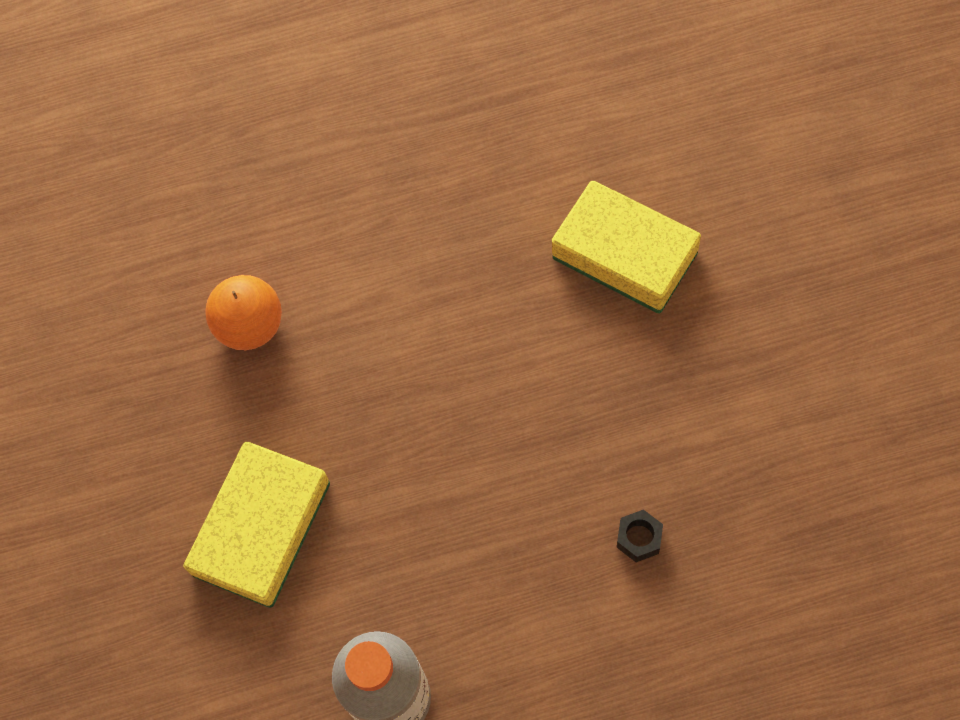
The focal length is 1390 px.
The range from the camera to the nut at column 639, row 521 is 104.8 cm.
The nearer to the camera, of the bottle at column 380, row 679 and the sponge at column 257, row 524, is the bottle.
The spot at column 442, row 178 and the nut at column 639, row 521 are 34.5 cm apart.
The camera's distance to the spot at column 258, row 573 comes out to 103.2 cm.
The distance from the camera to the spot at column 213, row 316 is 109.6 cm.
